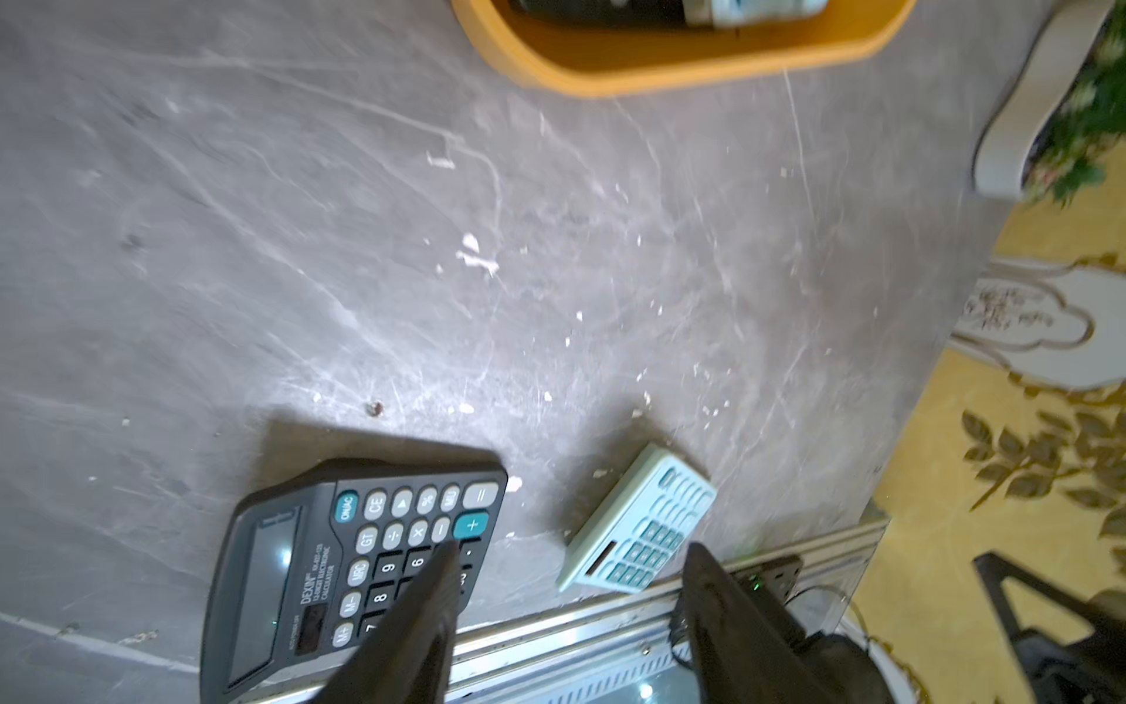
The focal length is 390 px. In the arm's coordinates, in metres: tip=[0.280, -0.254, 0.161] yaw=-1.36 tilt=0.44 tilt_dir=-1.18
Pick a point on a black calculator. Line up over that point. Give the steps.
Black calculator: at (330, 541)
Where the gripper would land: (451, 334)
Offset right in the image: about -0.077 m
Offset up in the image: about -0.089 m
Image right, in the arm's axes = (cos(yaw), sin(yaw)) = (cos(-1.36), sin(-1.36)) = (0.209, -0.978)
Image up, in the arm's axes = (-sin(yaw), cos(yaw)) = (0.978, 0.209)
Move = offset right * image right + offset up * image up = -0.077 * (0.209, -0.978) + (-0.089) * (0.978, 0.209) = (-0.103, 0.057) m
Goal = tip + move = (0.280, -0.254) + (-0.103, 0.057) = (0.177, -0.197) m
Length of the move = sqrt((-0.103)^2 + 0.057^2) = 0.118 m
Lined up before the move (within 0.02 m)? 0.118 >= 0.02, so no
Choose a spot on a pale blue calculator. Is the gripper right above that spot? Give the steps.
Pale blue calculator: at (658, 502)
Where the gripper would land: (451, 334)
Offset right in the image: about 0.143 m
Offset up in the image: about -0.150 m
Image right, in the arm's axes = (cos(yaw), sin(yaw)) = (cos(-1.36), sin(-1.36)) = (0.209, -0.978)
Image up, in the arm's axes = (-sin(yaw), cos(yaw)) = (0.978, 0.209)
Move = offset right * image right + offset up * image up = 0.143 * (0.209, -0.978) + (-0.150) * (0.978, 0.209) = (-0.117, -0.171) m
Goal = tip + move = (0.280, -0.254) + (-0.117, -0.171) = (0.163, -0.425) m
Length of the move = sqrt((-0.117)^2 + (-0.171)^2) = 0.207 m
Lined up (within 0.02 m)? 0.207 >= 0.02, so no
